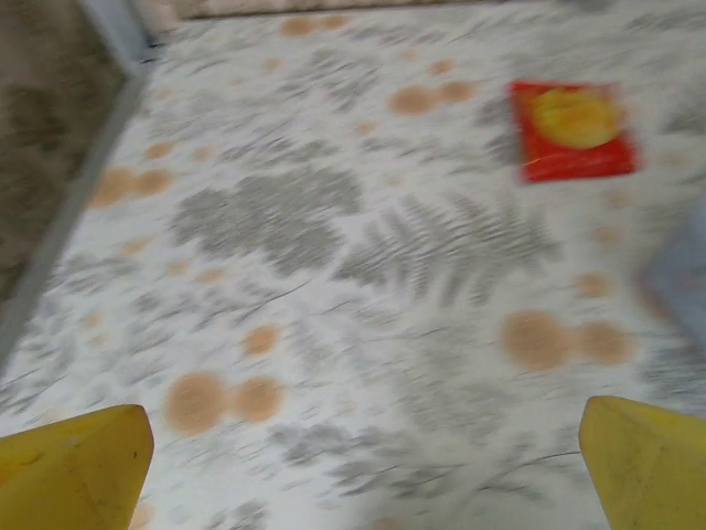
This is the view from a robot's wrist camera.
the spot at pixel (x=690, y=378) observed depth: 24.6 cm
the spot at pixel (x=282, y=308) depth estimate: 29.7 cm
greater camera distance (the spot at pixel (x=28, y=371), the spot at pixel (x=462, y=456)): The spot at pixel (x=28, y=371)
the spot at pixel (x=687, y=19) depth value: 40.8 cm
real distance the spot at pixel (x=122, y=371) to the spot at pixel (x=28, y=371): 7.0 cm
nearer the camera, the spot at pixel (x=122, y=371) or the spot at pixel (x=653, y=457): The spot at pixel (x=653, y=457)
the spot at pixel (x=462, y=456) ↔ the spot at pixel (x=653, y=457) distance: 18.2 cm
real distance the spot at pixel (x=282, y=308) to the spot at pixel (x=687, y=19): 46.7 cm
